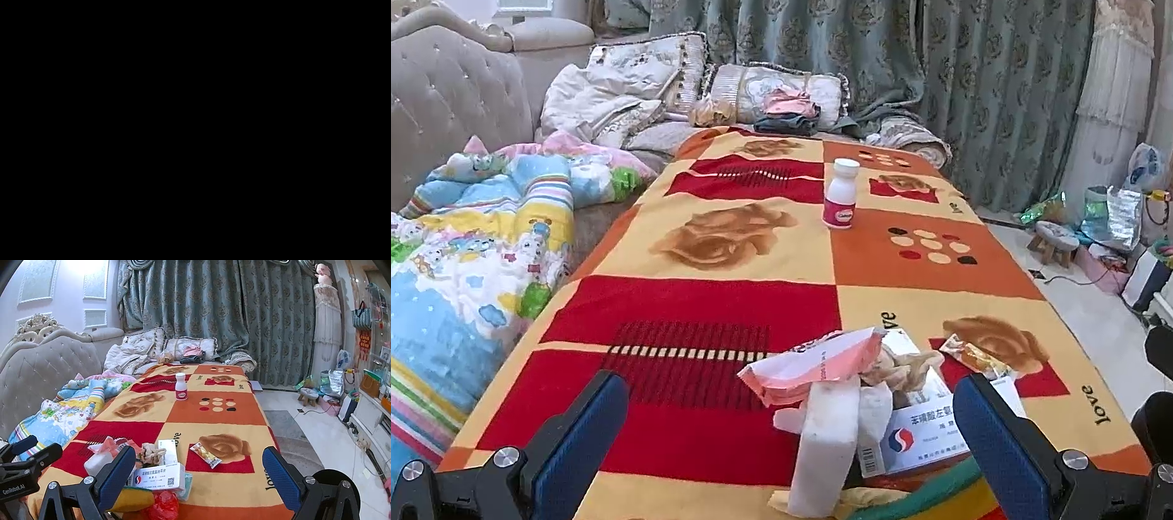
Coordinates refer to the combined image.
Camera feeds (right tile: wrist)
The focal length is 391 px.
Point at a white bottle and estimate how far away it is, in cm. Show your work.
Location: (842, 204)
Edges: (837, 228), (843, 157)
Apparent span = sqrt((843 - 837)**2 + (228 - 157)**2) = 71 px
Real span ~ 11.2 cm
Depth = focal length * real span / apparent span = 391 * 11.2 / 71 = 61.7 cm
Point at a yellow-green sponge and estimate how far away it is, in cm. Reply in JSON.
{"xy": [912, 519], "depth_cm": 15.9}
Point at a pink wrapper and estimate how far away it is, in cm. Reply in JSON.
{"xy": [811, 373], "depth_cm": 22.0}
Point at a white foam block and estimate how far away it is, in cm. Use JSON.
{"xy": [821, 452], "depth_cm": 18.1}
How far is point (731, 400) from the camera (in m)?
0.311
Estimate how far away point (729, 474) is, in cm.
25.2
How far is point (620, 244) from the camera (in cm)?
50.9
